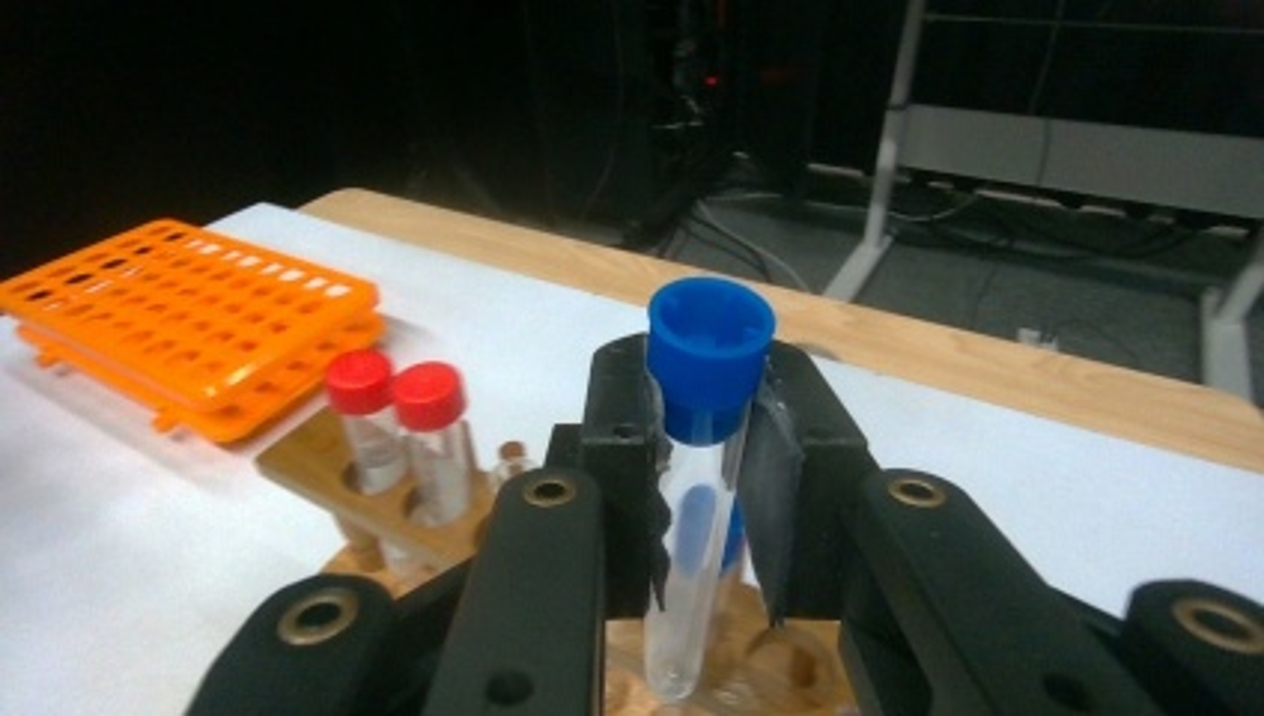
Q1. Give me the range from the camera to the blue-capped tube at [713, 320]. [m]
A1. 0.077

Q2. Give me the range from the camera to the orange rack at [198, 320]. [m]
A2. 0.384

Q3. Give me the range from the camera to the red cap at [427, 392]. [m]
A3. 0.186

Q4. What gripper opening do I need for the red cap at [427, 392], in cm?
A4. 1.9

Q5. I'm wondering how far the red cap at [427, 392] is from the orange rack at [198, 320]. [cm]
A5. 28.3

